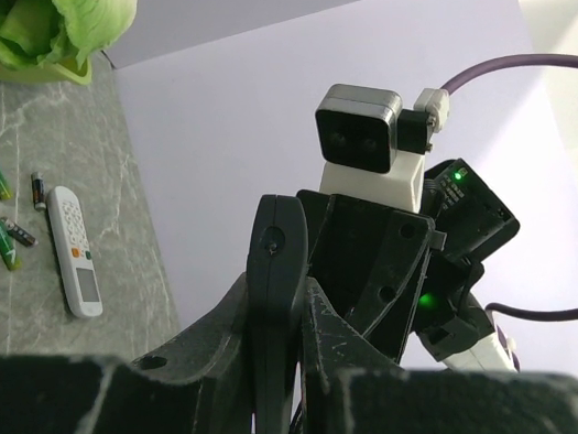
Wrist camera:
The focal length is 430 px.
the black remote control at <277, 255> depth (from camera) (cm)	10.3
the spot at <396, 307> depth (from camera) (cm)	21.8
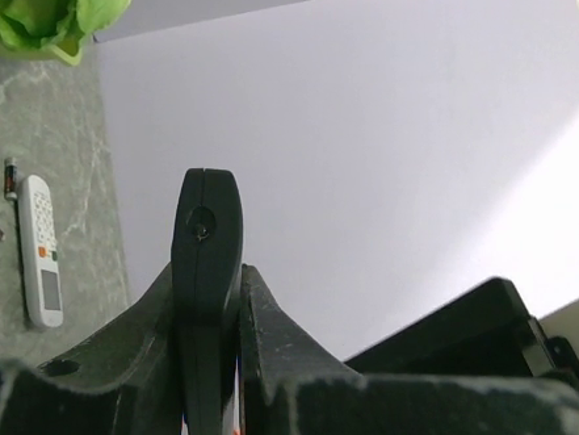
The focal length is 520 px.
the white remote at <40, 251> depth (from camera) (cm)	44.5
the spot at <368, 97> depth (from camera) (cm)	91.8
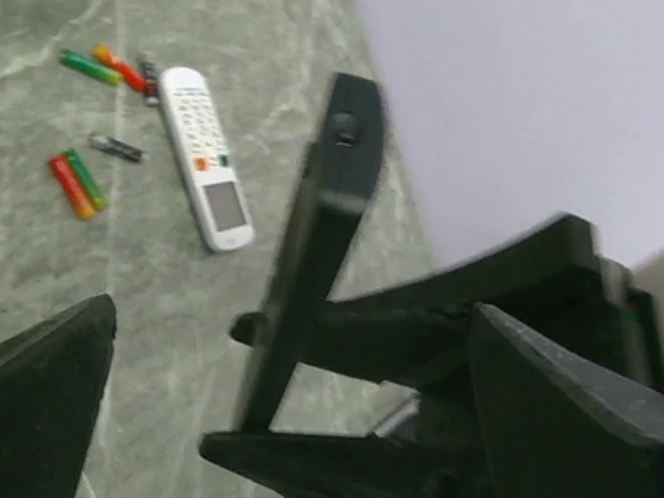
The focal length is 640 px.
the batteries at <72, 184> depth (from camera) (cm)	39.9
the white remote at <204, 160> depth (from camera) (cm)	47.8
